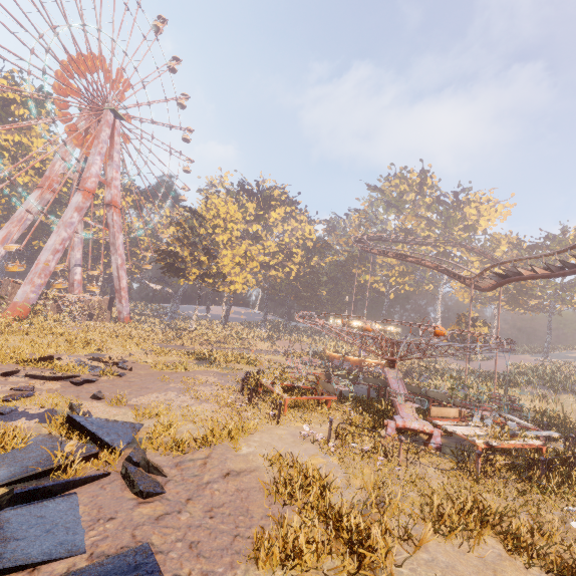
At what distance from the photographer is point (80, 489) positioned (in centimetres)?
604

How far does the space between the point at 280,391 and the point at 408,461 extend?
197 inches

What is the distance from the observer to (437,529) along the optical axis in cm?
565

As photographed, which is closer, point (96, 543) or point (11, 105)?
point (96, 543)

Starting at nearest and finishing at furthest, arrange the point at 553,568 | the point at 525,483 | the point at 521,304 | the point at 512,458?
the point at 553,568 → the point at 525,483 → the point at 512,458 → the point at 521,304

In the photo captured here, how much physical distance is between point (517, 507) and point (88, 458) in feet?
31.0

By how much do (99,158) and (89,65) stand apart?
35.9 feet

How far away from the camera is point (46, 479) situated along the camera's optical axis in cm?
619

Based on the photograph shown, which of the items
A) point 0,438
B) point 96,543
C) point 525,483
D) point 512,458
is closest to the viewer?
point 96,543

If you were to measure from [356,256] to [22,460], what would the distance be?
215 ft

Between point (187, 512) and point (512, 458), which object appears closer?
point (187, 512)

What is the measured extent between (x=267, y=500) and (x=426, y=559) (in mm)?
2997

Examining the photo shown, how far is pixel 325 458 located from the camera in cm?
846

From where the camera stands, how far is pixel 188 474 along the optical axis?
708 cm

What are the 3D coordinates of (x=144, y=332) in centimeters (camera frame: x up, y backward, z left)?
(-559, -4024, 1804)

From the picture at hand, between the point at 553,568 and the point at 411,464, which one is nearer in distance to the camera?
the point at 553,568

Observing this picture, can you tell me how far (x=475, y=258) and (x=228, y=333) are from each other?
45.9 m

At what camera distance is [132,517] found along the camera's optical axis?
5.47m

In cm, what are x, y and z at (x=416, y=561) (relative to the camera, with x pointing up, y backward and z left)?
(-420, -499, -198)

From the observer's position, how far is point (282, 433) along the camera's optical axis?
32.6 feet

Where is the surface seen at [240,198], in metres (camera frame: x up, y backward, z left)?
(15.72, -55.97, 8.34)

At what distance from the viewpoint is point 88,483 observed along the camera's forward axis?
6255 mm

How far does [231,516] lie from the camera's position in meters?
5.92
